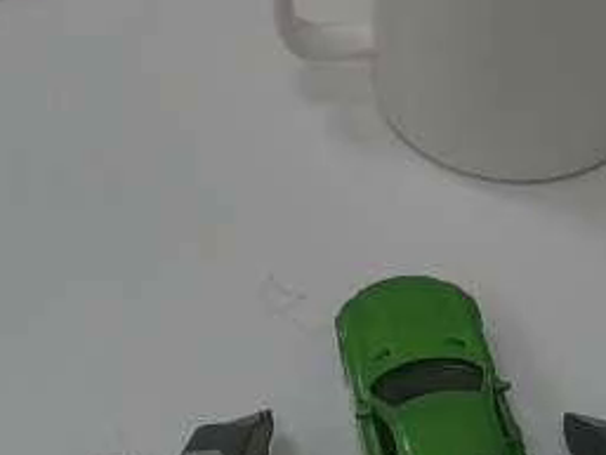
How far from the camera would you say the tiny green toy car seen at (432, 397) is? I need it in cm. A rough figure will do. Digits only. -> 21
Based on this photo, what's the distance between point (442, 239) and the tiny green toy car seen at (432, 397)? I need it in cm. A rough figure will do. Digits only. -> 7
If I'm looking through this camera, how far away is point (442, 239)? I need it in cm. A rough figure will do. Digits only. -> 27
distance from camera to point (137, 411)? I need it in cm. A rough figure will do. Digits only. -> 24
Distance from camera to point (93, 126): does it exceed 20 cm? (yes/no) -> Yes
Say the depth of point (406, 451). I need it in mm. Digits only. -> 203
